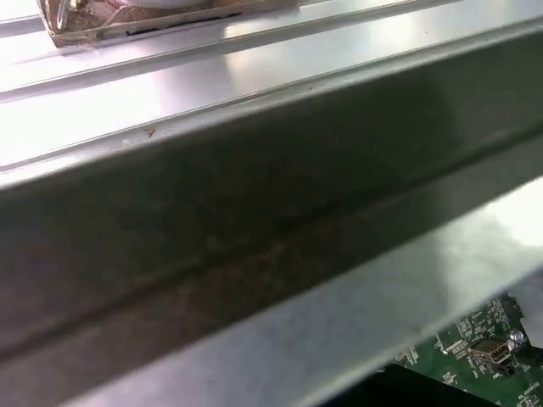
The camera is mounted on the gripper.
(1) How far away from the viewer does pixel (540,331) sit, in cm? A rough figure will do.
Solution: 21 cm
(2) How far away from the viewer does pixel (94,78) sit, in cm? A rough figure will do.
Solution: 18 cm
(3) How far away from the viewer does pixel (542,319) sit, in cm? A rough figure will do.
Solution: 22 cm
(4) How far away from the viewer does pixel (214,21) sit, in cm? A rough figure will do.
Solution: 21 cm
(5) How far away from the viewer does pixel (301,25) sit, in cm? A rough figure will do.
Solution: 22 cm
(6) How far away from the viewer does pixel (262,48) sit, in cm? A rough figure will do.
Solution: 21 cm
